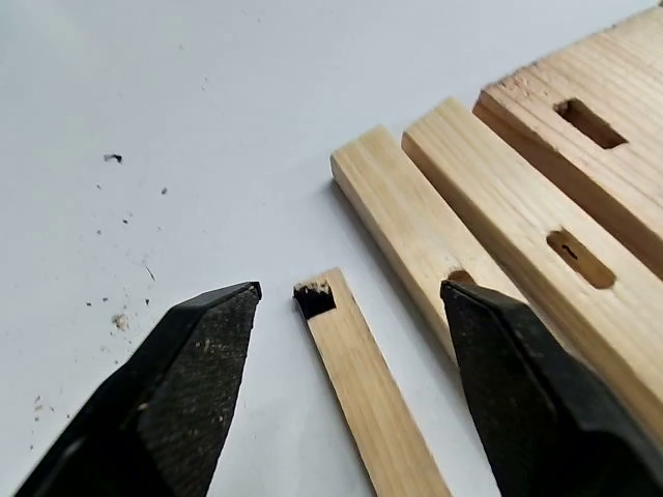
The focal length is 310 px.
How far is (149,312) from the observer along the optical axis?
166 mm

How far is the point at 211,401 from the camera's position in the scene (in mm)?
70

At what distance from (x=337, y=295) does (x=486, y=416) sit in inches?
3.50

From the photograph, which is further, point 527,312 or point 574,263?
point 574,263

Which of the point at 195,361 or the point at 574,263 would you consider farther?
the point at 574,263

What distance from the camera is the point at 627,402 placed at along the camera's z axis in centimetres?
11.3

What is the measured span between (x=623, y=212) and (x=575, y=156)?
0.032 metres

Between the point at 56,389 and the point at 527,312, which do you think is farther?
the point at 56,389

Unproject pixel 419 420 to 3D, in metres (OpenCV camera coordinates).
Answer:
(0.032, 0.061, 0.127)

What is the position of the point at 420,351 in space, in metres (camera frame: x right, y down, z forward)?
(0.035, 0.037, 0.139)

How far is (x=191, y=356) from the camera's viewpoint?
6.2cm

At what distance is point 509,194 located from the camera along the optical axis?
14.4 centimetres

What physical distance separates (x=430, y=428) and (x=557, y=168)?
13.2 cm

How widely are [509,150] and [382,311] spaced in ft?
0.329

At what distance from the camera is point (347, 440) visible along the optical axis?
0.128 meters

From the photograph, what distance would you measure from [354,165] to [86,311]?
0.165 m

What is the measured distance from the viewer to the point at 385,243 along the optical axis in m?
0.152

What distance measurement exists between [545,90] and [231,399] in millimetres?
202

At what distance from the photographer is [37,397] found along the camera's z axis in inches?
6.04

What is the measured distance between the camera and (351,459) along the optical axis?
0.125 metres

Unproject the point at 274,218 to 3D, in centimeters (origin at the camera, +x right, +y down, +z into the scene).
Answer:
(-3.9, -2.9, 18.2)
